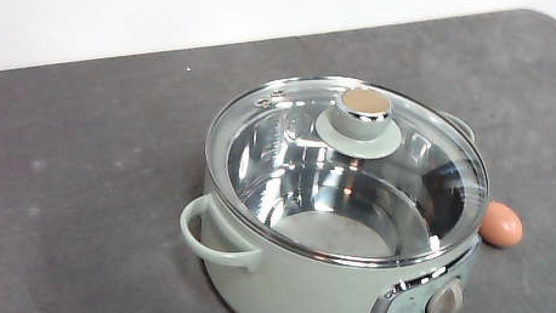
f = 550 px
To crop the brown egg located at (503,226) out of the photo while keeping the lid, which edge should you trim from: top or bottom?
bottom
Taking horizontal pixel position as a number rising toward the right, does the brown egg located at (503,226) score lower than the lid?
no
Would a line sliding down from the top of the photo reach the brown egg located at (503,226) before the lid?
no
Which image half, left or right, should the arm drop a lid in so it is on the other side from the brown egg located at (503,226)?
left
